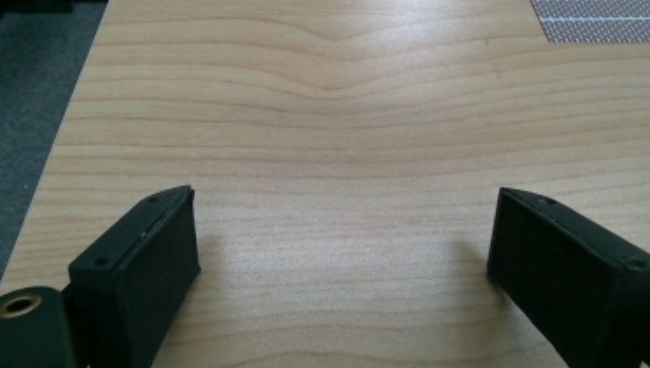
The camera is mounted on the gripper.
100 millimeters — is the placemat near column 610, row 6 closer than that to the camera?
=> no
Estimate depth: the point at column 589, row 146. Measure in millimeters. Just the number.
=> 125
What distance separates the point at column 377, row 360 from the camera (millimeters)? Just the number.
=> 93
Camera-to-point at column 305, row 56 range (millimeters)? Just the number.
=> 138
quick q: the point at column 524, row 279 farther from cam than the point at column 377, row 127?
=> no
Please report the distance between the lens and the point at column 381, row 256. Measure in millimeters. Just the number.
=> 106
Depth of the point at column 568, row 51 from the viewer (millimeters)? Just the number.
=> 145
